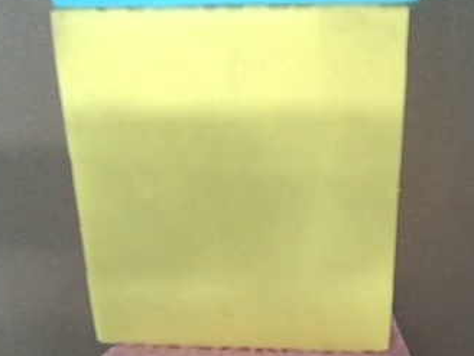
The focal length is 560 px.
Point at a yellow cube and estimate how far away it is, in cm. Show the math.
Location: (234, 135)
Edges: (230, 9), (230, 346)
Size in the image = 346 − 9 = 337 px
True size ≈ 5.9 cm
Depth = focal length × true size ÷ size in the image = 560 × 5.9 ÷ 337 = 9.8 cm
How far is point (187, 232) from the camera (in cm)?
10.1
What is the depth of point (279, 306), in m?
0.102
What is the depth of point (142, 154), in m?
0.099
